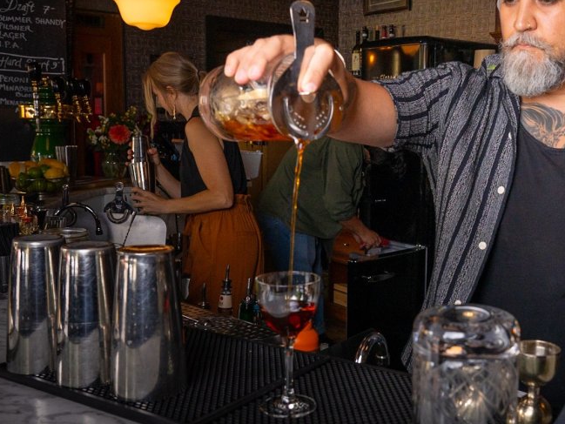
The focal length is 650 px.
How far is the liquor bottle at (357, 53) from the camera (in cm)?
485.5
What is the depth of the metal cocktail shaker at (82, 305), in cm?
100.5
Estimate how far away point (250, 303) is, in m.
2.004
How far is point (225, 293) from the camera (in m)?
2.064
